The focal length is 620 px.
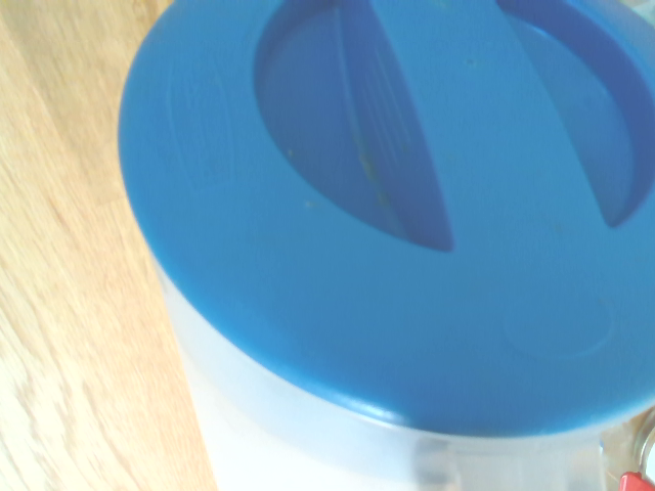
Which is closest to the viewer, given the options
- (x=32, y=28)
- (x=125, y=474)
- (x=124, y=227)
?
(x=32, y=28)

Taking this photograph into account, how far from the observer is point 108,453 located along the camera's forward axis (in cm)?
42.7

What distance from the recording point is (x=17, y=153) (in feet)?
1.05

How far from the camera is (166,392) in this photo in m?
0.42

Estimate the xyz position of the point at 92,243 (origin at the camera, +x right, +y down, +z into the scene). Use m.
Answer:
(-0.133, -0.002, 0.354)

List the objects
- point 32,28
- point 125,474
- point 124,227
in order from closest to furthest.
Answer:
1. point 32,28
2. point 124,227
3. point 125,474

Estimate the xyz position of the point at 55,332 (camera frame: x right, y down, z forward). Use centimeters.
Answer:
(-16.1, 5.1, 37.2)

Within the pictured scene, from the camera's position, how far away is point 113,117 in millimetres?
325

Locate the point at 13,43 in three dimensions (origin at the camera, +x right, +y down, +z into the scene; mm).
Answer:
(-148, -96, 295)

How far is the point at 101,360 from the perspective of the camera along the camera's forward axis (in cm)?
39.1

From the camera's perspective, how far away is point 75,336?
377 millimetres

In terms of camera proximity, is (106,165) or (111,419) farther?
(111,419)

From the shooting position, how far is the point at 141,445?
43.3 cm

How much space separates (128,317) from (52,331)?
0.141 feet

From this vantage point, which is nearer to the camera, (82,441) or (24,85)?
(24,85)

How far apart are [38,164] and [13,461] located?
0.21 metres

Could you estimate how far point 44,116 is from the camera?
315 millimetres

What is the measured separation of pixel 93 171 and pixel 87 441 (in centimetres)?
19.2

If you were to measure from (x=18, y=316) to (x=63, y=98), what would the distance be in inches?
5.18

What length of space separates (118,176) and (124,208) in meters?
0.02

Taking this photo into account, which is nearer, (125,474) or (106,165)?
(106,165)

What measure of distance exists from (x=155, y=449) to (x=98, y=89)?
25.4cm

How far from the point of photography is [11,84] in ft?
0.99
